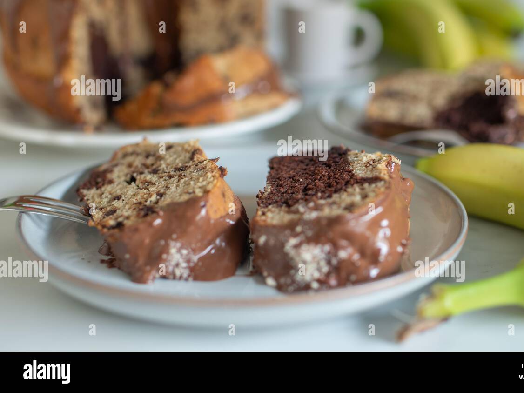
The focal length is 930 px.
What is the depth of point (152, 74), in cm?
76.1
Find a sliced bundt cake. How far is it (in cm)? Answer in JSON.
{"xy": [207, 92], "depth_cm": 64.4}
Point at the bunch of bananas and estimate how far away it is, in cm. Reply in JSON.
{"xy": [447, 23], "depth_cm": 84.3}
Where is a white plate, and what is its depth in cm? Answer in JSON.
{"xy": [238, 288], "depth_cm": 43.0}
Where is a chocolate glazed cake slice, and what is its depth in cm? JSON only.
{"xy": [167, 213], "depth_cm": 43.7}
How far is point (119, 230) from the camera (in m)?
0.437
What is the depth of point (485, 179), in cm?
50.4
